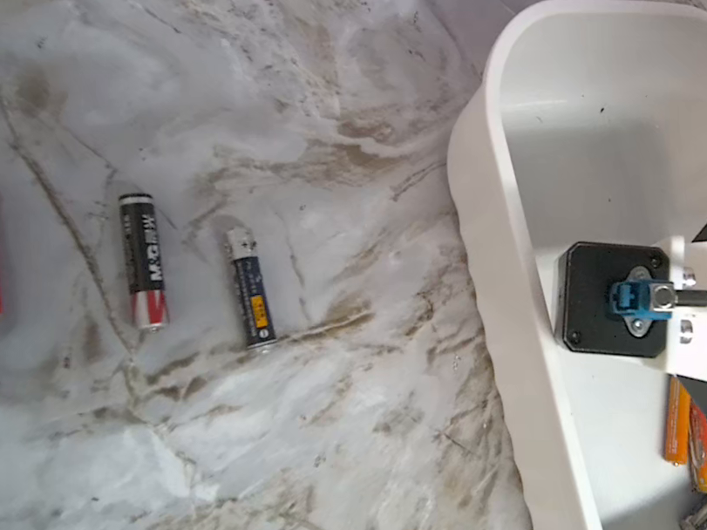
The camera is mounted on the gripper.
Operator: Say the depth of the spot at x=221, y=174.
A. 45 inches
B. 4 inches
C. 9 inches
D. 20 inches
Robot: C. 9 inches
Operator: I want to know how far the spot at x=56, y=335 is from the camera.
A. 4 inches
B. 2 inches
C. 8 inches
D. 17 inches
Robot: C. 8 inches
Operator: In this image, is the spot at x=701, y=513 over 18 inches away from the camera?
A. No
B. Yes
Robot: A. No
Operator: camera to the spot at x=608, y=70 distance pls
A. 10 inches
B. 17 inches
C. 47 inches
D. 28 inches
Robot: A. 10 inches
